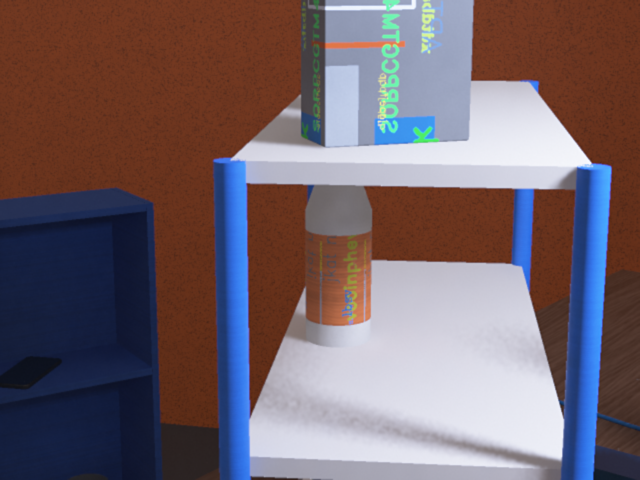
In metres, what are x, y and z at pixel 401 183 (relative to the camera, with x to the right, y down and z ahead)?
(0.039, -0.027, 0.561)

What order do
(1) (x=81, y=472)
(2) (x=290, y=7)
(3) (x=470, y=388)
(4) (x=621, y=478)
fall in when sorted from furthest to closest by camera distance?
(2) (x=290, y=7)
(1) (x=81, y=472)
(4) (x=621, y=478)
(3) (x=470, y=388)

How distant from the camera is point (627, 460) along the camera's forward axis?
0.941 m

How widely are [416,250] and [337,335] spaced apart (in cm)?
248.6

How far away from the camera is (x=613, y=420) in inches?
42.34

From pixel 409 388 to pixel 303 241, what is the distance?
2.617 metres

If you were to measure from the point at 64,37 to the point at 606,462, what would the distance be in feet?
8.841

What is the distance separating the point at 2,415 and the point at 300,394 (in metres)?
1.639

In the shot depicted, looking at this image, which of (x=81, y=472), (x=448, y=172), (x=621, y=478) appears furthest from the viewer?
(x=81, y=472)

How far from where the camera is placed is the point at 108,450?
2.333 m

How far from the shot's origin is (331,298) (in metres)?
0.765

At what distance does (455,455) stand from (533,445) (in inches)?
1.75

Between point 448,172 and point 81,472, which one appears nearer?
point 448,172

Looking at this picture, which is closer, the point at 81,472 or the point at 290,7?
the point at 81,472

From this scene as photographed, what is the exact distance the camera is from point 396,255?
325.9 cm

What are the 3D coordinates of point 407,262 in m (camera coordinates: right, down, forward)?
(0.074, 0.019, 0.993)

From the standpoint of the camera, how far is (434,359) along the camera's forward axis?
0.749 metres

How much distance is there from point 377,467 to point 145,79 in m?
2.824

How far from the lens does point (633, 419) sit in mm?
1085

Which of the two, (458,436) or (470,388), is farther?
(470,388)

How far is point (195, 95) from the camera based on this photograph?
10.786ft

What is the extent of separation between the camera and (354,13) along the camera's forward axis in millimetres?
594

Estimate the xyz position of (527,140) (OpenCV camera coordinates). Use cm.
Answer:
(11.2, -5.4, 63.2)
